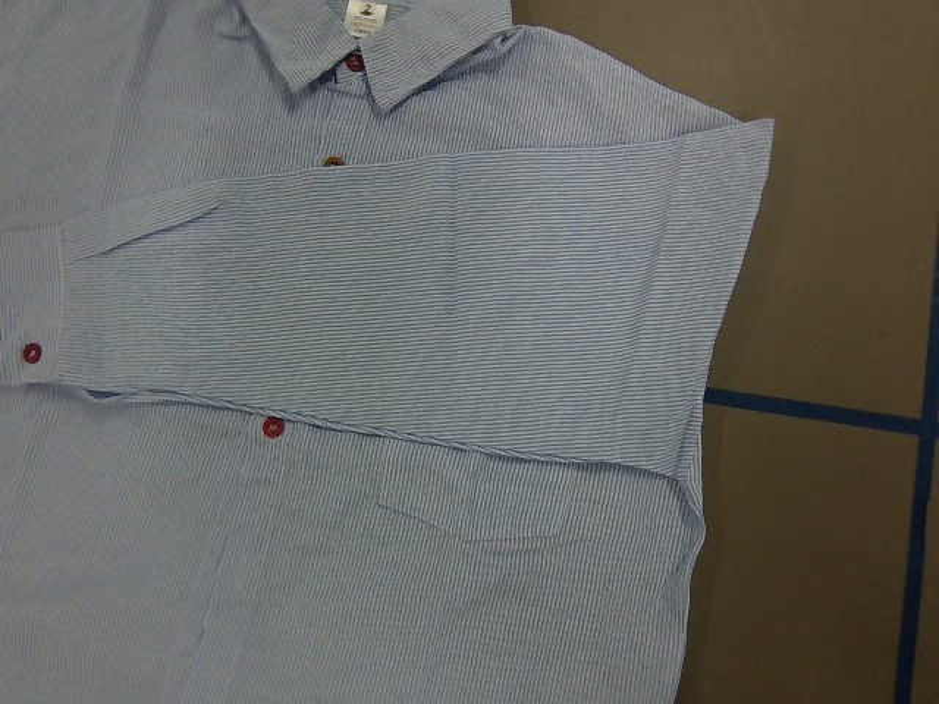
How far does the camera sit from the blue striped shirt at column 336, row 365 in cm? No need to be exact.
about 42 cm
